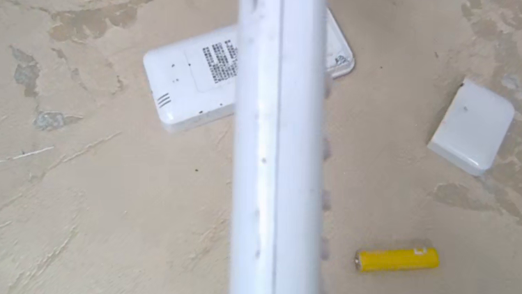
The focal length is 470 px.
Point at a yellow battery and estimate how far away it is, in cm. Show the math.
Position in the image: (371, 260)
Edge pixels: (355, 262), (438, 257)
Size in the image = √((438 - 355)² + (262 - 257)²) = 83 px
Actual size ≈ 4.4 cm
Depth = focal length · actual size / size in the image = 470 · 4.4 / 83 = 24.9 cm
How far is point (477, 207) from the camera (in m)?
0.273
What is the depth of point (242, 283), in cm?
7.8
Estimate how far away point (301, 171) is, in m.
0.079
